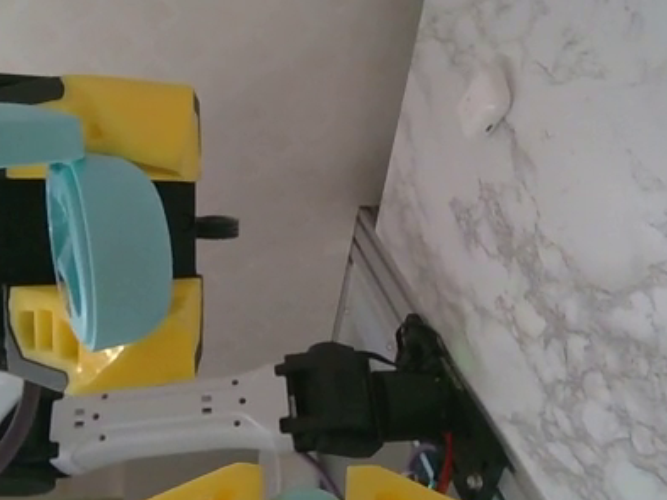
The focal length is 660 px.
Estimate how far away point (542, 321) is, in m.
0.462
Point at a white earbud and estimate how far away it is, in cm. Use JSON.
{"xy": [485, 104], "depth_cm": 51.6}
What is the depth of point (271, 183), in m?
0.801
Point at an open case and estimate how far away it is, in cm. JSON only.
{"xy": [105, 256], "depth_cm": 12.1}
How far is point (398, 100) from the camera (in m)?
0.788
